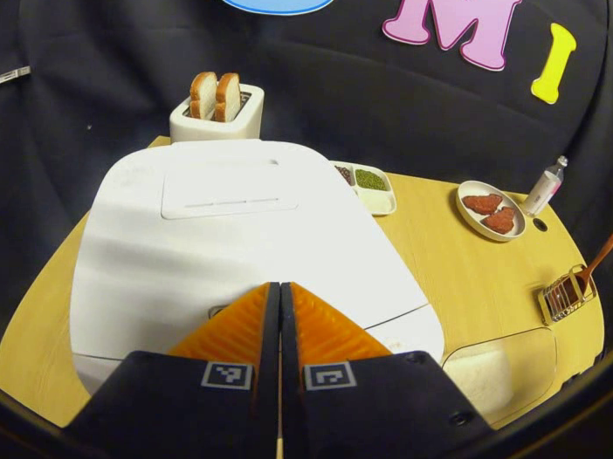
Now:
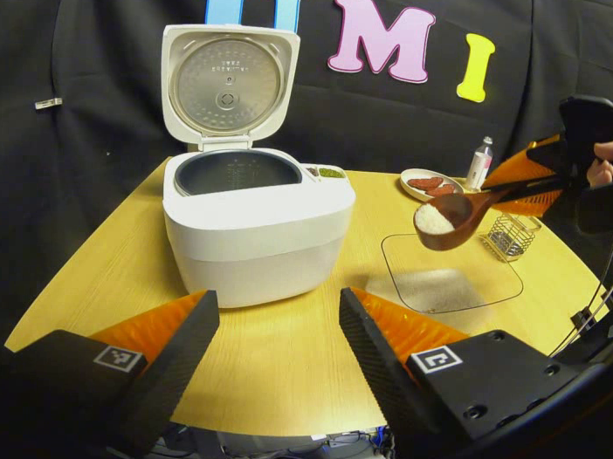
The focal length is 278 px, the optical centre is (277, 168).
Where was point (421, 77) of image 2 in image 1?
[497, 63]
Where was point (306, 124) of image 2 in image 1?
[346, 106]
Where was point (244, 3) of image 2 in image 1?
out of view
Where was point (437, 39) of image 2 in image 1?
[521, 22]
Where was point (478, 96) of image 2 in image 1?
[551, 97]
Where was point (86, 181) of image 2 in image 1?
[66, 165]
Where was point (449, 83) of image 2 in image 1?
[525, 76]
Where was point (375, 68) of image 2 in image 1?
[445, 43]
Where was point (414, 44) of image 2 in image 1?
[495, 22]
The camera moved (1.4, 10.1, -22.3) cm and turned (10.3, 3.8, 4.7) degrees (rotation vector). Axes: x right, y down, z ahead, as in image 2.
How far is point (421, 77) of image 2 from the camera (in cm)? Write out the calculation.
Match in image 1: (497, 63)
Lens distortion: too large to triangulate
Estimated depth: about 79.4 cm
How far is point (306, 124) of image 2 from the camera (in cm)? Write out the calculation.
Match in image 1: (346, 106)
Lens distortion: too large to triangulate
Estimated depth: about 85.1 cm
